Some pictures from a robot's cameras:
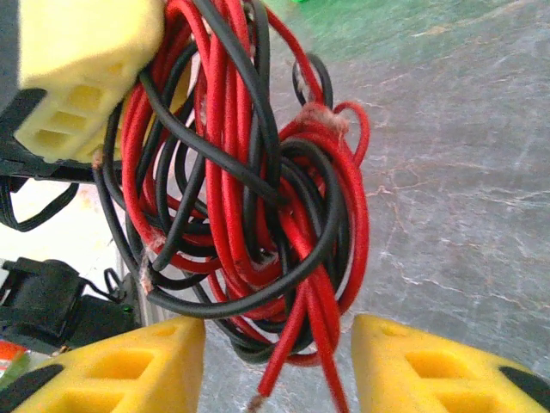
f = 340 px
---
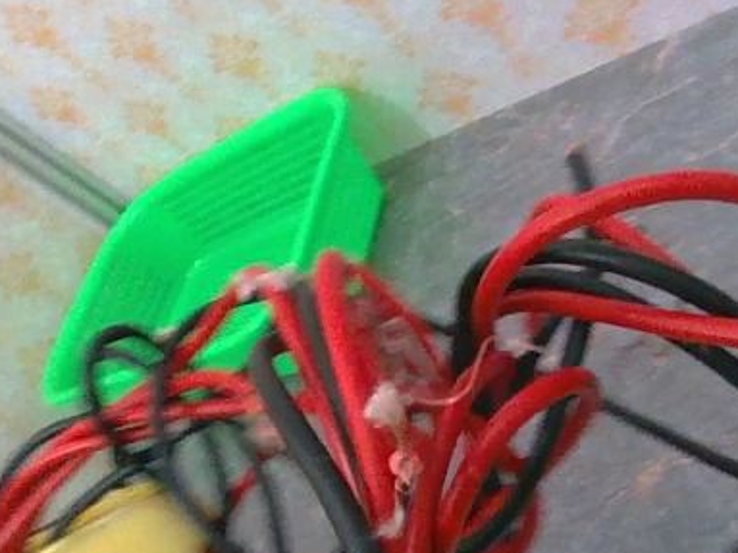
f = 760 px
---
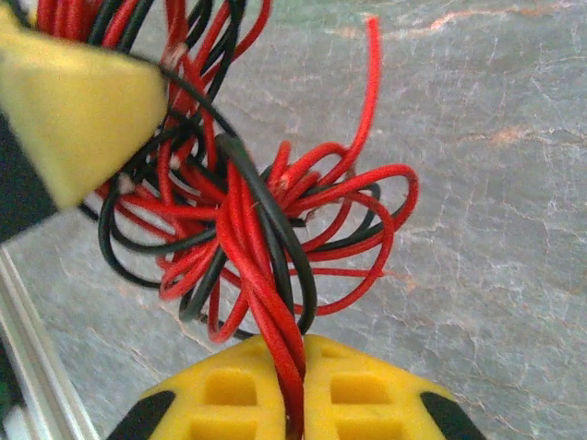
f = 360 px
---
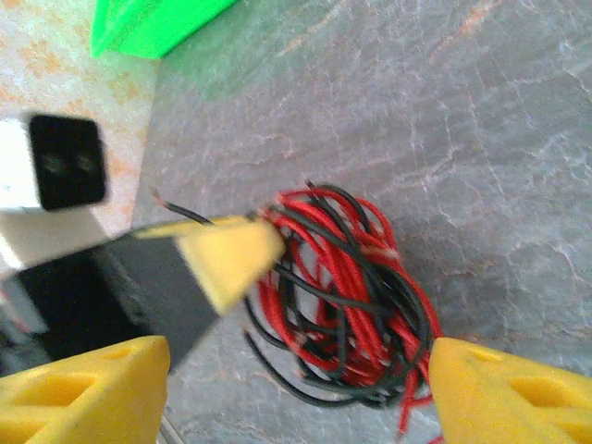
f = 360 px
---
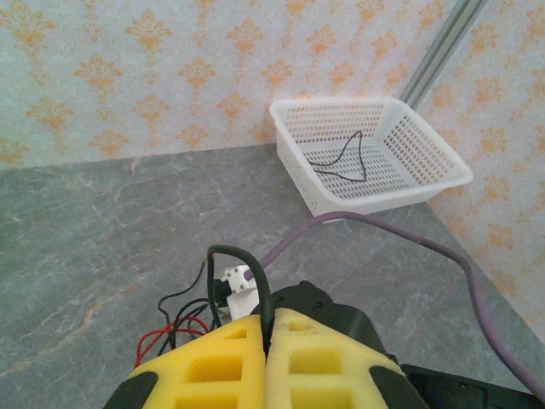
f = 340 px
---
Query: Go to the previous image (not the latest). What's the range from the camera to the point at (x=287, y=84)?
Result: 31.6 cm.
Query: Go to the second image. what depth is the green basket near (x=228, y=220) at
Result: 82.9 cm.
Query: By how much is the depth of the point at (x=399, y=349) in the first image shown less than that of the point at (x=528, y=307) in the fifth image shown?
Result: 54.8 cm.
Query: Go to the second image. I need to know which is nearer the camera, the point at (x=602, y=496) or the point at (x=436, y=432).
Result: The point at (x=436, y=432).
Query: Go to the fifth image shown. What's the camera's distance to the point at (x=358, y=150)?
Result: 76.1 cm.
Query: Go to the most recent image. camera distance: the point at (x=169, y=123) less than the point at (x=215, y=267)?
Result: No.
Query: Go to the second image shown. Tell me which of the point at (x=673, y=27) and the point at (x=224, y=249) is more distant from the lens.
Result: The point at (x=224, y=249).
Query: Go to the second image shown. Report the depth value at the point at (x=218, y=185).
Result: 79.4 cm.
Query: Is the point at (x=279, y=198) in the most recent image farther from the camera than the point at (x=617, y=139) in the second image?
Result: Yes.
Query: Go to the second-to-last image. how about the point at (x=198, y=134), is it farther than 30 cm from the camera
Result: Yes.
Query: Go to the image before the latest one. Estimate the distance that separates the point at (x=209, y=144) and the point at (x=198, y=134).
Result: 4.0 cm.
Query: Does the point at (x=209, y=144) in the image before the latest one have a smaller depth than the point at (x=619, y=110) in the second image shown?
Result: Yes.
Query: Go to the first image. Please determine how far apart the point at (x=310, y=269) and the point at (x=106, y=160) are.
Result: 7.5 cm.
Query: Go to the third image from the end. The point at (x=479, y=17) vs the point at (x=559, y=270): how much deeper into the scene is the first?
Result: 6.9 cm.
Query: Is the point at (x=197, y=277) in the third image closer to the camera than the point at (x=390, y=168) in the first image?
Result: Yes.
